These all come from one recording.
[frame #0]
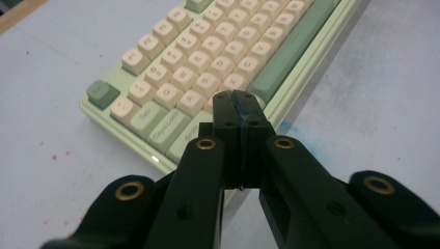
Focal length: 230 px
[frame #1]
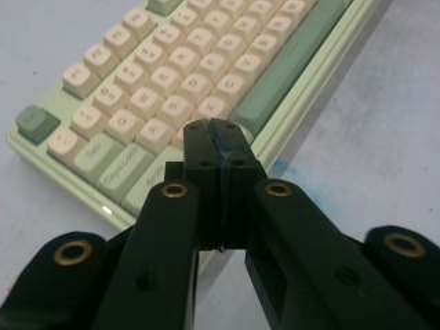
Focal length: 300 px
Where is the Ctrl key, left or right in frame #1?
Left
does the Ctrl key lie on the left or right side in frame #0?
Left
